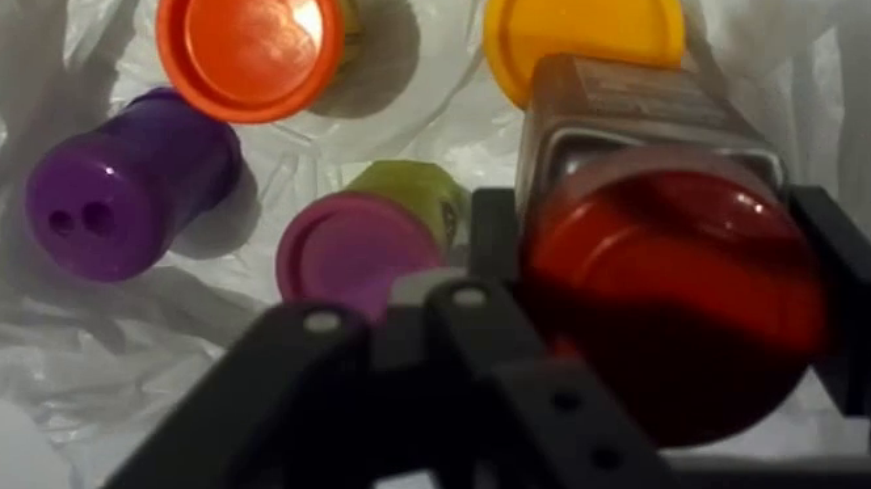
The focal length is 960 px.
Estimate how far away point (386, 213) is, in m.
0.268
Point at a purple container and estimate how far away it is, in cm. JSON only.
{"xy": [141, 172], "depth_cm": 28.3}
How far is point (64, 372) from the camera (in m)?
0.283
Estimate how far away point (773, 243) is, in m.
0.139
